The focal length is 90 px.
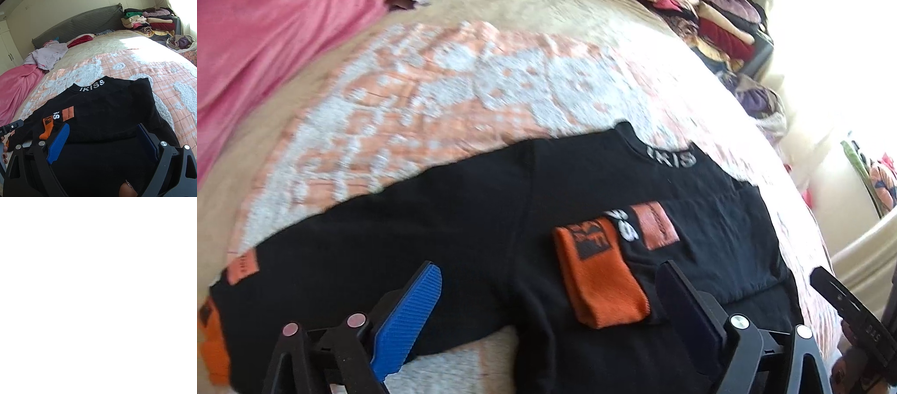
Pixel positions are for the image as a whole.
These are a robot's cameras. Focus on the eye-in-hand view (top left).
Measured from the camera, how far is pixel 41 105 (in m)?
0.377

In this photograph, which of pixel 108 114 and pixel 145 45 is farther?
pixel 145 45

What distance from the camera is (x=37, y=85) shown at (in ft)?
2.110

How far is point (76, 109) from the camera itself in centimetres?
27.6

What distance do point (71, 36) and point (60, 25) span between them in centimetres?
41.5

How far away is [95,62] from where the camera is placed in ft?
1.685

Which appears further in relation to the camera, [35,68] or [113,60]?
[35,68]

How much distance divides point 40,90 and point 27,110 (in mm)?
154

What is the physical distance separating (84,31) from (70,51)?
884 mm

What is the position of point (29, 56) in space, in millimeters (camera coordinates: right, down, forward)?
(-710, -431, 688)

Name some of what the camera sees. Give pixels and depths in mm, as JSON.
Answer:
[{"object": "headboard", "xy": [76, 25], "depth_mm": 1445}]

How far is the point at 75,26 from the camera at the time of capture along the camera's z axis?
4.769ft

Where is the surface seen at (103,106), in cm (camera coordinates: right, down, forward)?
(1.2, 2.3, 25.6)

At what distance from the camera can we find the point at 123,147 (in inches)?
6.43

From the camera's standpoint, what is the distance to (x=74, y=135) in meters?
0.207

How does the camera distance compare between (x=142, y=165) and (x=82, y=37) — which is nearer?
(x=142, y=165)

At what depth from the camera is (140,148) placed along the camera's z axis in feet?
0.490

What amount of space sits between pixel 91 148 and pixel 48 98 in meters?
0.331
